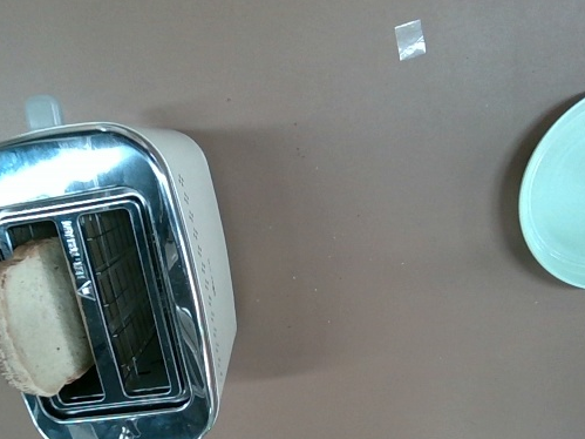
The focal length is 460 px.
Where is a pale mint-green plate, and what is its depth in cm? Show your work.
Pixel: (576, 191)
Edges: (568, 110), (568, 282)
Size in the image = 282 - 110 = 172 px
Physical size ~ 16.6 cm
Depth = focal length * physical size / size in the image = 460 * 16.6 / 172 = 44.4 cm
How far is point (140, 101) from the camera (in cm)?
45.3
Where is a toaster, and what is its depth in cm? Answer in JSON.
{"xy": [201, 268], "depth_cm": 33.5}
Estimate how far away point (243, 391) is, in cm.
54.5
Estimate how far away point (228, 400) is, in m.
0.55
